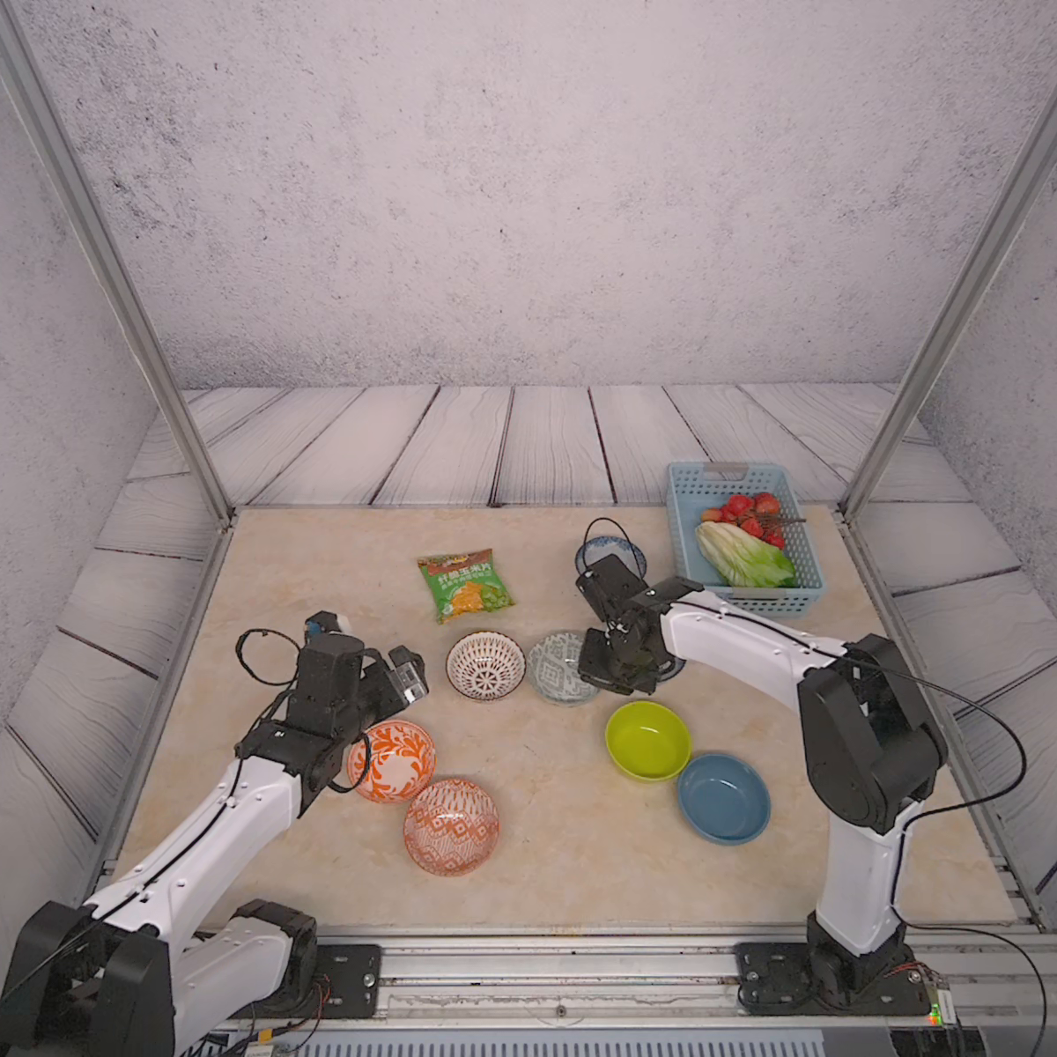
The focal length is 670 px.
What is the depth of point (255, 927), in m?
0.635
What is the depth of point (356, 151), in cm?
82.7
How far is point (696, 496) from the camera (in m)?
1.239
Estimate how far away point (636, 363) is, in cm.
105.0
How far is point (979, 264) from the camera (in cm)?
90.6
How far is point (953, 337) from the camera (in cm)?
98.1
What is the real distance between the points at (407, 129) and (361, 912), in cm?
95.2
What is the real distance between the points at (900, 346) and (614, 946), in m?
0.952
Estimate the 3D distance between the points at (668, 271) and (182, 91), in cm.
64.8
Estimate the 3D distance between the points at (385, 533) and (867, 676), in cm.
84.9
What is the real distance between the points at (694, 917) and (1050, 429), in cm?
74.2
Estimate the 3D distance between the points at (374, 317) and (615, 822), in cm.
79.2
